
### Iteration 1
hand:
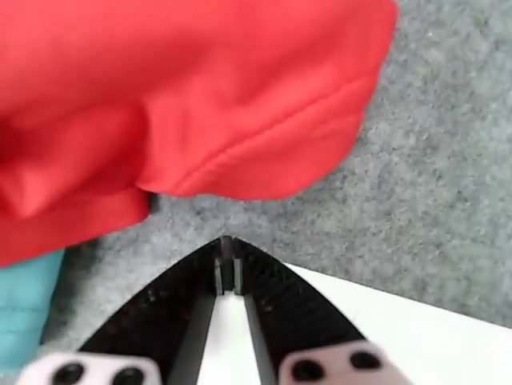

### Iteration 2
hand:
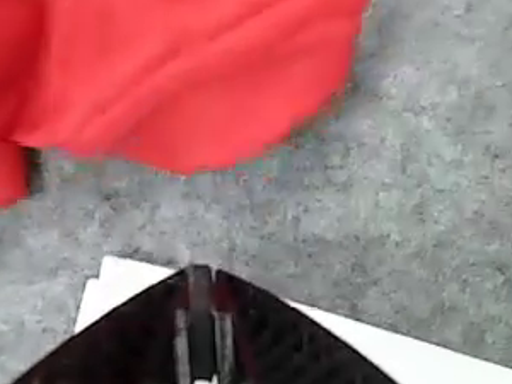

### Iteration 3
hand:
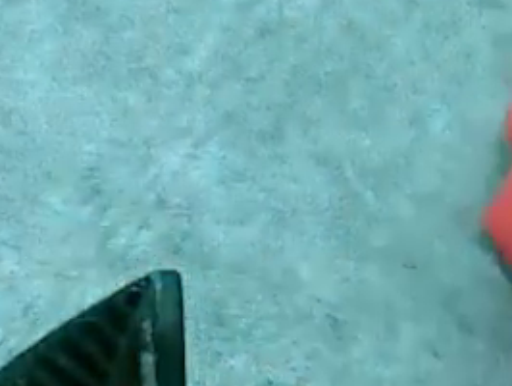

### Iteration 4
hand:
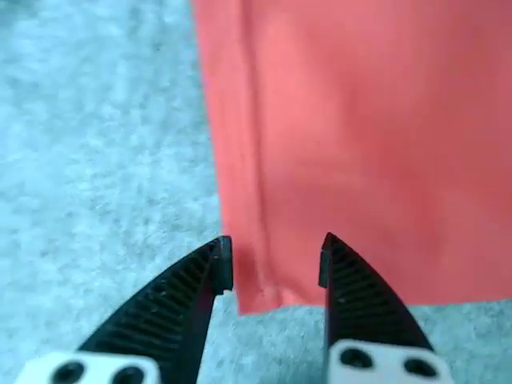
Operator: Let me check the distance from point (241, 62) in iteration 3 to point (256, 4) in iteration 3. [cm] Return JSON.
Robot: {"estimate_cm": 1.8}
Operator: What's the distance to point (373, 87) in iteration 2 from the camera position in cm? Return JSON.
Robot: {"estimate_cm": 16.0}
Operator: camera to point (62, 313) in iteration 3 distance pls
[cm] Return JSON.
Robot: {"estimate_cm": 26.8}
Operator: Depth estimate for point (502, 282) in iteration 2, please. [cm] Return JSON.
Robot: {"estimate_cm": 16.3}
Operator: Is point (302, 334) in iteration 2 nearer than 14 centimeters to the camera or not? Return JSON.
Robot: {"estimate": true}
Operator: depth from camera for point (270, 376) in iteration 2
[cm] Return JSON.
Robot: {"estimate_cm": 10.3}
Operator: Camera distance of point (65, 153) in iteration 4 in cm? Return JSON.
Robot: {"estimate_cm": 15.0}
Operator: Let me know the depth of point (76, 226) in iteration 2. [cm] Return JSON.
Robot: {"estimate_cm": 15.1}
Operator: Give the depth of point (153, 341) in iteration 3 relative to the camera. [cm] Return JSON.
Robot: {"estimate_cm": 12.0}
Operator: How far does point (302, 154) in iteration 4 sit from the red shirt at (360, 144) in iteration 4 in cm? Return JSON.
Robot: {"estimate_cm": 2.2}
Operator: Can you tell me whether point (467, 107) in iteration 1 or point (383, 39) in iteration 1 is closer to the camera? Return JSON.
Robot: {"estimate": "point (383, 39) in iteration 1"}
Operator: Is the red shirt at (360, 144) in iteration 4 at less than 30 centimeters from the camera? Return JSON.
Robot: {"estimate": true}
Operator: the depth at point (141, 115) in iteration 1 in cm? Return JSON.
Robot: {"estimate_cm": 8.2}
